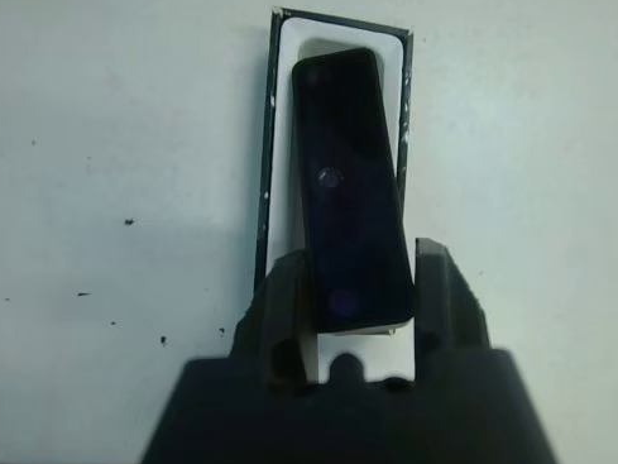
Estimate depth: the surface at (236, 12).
160 millimetres
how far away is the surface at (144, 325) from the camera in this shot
144 millimetres
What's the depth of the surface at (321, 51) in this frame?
140 millimetres
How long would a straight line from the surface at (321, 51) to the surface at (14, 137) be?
113 millimetres
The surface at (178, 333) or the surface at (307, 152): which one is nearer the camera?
the surface at (307, 152)
